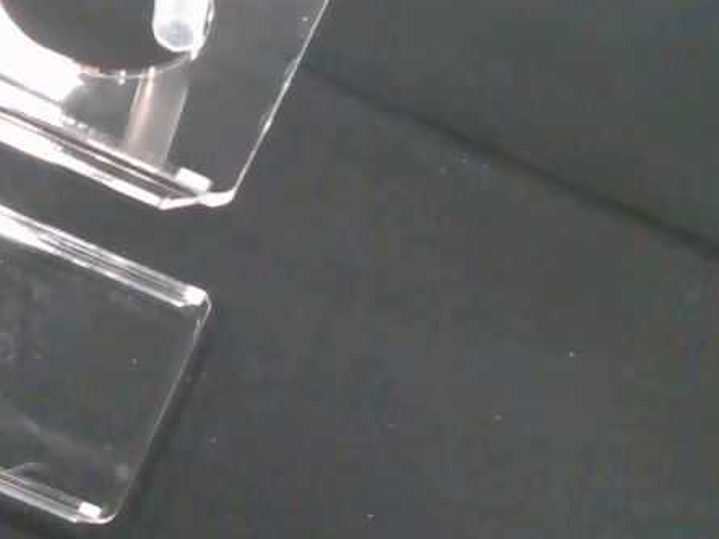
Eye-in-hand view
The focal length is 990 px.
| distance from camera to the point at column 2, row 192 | 15.2 inches |
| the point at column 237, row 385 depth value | 14.8 inches |
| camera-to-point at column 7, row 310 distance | 14.2 inches |
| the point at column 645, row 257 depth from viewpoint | 18.8 inches |
